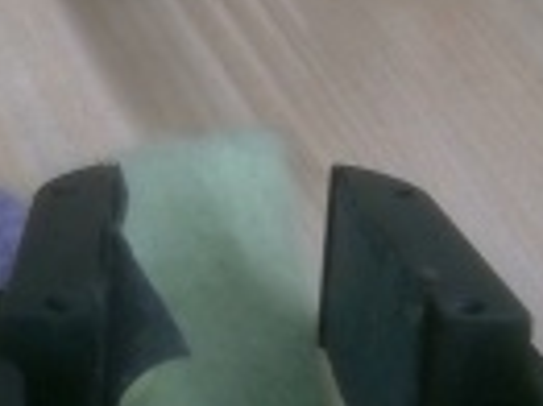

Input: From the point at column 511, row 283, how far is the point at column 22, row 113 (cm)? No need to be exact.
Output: ~8 cm
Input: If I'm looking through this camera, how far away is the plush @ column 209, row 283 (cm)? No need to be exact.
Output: ~11 cm
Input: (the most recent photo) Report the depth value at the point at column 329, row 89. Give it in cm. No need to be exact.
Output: ~15 cm
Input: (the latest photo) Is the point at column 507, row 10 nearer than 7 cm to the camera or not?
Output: no
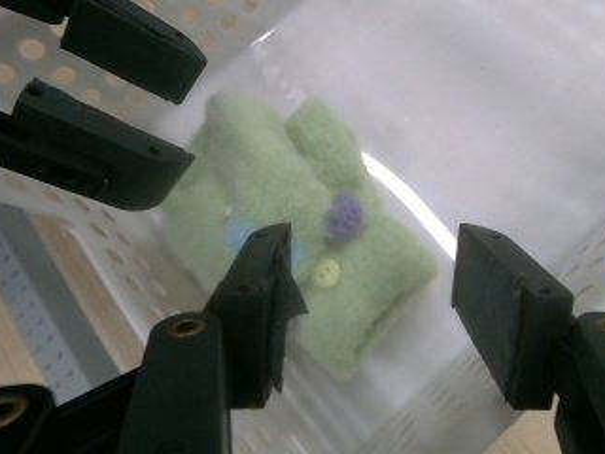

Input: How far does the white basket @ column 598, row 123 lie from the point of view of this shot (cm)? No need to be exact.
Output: ~18 cm
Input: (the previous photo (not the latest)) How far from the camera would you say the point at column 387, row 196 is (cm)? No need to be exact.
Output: ~9 cm
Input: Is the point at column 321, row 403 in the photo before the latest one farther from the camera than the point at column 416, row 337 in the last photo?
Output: no
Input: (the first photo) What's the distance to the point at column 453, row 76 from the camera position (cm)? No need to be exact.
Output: ~15 cm
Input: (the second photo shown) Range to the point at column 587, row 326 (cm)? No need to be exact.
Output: ~6 cm
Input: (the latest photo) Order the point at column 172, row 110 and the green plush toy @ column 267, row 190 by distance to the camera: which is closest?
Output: the green plush toy @ column 267, row 190
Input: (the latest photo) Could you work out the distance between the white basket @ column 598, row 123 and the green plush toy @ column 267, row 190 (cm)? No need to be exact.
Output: ~16 cm
